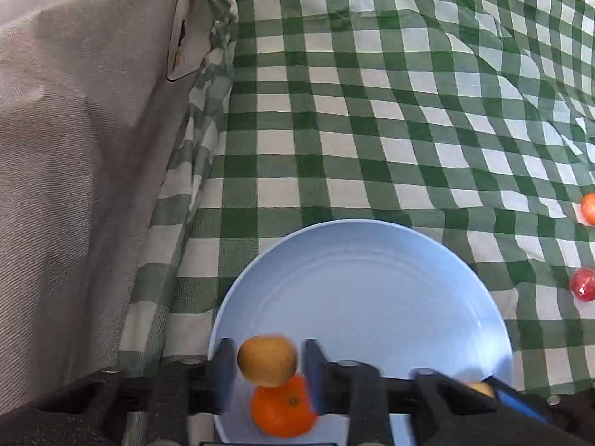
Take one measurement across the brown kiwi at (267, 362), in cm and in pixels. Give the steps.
Real size: about 2.1 cm
Edge pixels: (267, 334), (267, 387)
Size in pixels = 387 - 334 = 53 px
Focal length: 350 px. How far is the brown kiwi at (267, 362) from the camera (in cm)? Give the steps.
Depth = focal length * real size / size in pixels = 350 * 2.1 / 53 = 13.9 cm
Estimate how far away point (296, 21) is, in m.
0.365
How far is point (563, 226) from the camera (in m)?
0.273
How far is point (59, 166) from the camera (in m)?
0.161
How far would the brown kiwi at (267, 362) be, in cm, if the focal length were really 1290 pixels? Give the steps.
Depth = focal length * real size / size in pixels = 1290 * 2.1 / 53 = 51.1 cm
